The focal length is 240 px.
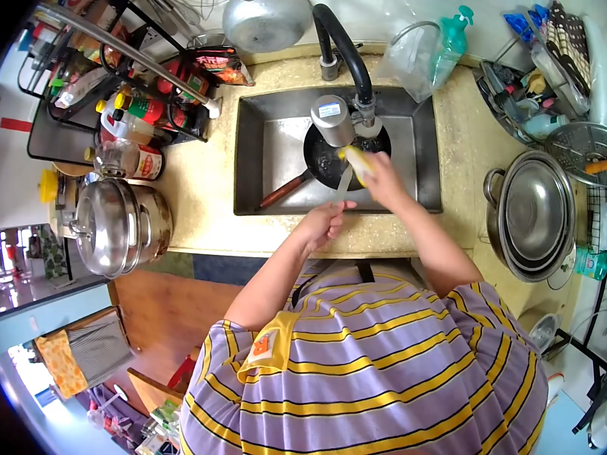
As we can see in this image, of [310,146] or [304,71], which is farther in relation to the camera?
[310,146]

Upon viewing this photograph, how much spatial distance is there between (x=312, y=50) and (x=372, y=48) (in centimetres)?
17.0

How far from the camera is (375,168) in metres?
0.475

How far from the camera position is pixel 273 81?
0.574 m

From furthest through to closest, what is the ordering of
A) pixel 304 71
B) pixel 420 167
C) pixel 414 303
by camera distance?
1. pixel 420 167
2. pixel 304 71
3. pixel 414 303

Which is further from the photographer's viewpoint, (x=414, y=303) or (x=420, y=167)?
(x=420, y=167)

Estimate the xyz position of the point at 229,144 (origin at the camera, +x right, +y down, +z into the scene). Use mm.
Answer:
(-215, -232, 617)

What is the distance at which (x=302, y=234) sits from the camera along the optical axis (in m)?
0.446

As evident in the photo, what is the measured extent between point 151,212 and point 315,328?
0.541m

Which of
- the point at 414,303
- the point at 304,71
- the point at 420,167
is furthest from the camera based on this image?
the point at 420,167

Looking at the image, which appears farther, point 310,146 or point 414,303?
point 310,146

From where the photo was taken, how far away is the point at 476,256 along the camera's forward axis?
503mm

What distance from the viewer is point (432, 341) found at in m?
0.214

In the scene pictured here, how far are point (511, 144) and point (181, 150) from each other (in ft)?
3.367

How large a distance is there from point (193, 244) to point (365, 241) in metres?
0.502

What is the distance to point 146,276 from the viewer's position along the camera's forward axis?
1.820m

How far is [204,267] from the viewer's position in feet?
5.171

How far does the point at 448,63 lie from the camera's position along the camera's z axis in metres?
0.345

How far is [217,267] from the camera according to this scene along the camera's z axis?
154.5 centimetres

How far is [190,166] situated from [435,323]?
28.38 inches

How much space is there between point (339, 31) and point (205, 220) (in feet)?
1.905

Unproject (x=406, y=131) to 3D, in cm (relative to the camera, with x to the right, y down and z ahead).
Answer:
(36.1, -34.0, 72.5)

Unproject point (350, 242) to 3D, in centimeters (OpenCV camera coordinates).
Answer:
(11.8, 3.9, 57.6)
